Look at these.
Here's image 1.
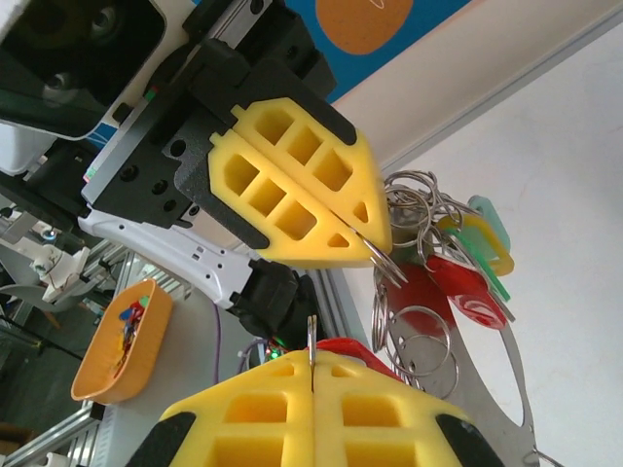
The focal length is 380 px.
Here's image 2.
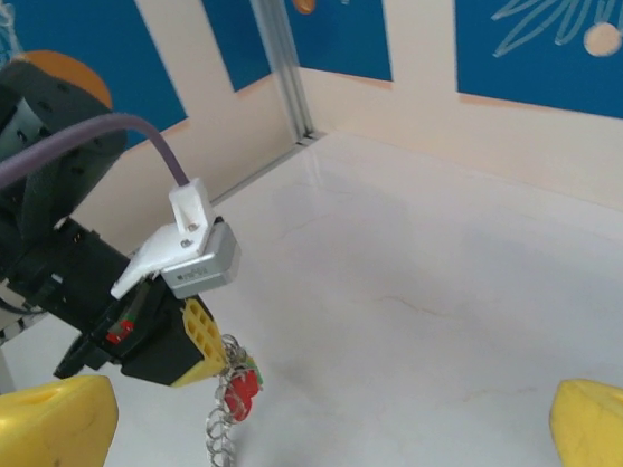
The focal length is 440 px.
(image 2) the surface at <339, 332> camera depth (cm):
52.5
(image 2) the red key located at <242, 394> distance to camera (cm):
35.8
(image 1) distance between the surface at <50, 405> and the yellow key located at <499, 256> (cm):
313.7
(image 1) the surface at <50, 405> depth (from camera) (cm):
248.0
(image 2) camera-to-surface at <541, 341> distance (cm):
45.1
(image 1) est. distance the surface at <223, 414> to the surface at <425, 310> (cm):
9.1
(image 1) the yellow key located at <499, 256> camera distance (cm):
14.4
